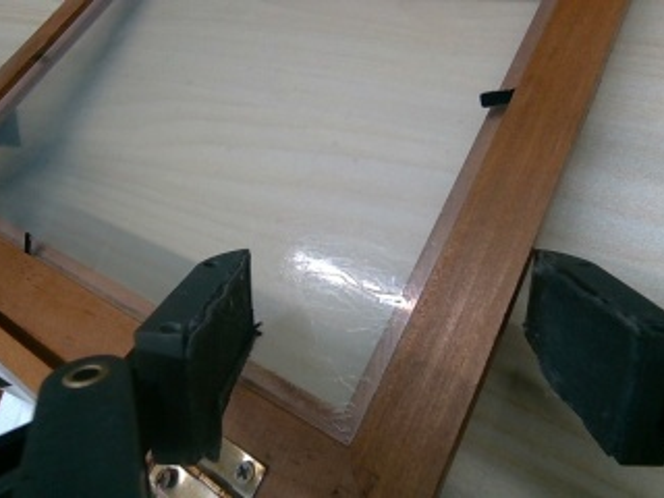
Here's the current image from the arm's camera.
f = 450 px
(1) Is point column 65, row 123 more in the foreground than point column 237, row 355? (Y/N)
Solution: N
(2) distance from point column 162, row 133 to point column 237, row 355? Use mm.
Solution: 158
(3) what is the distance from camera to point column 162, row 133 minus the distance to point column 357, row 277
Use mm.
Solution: 63
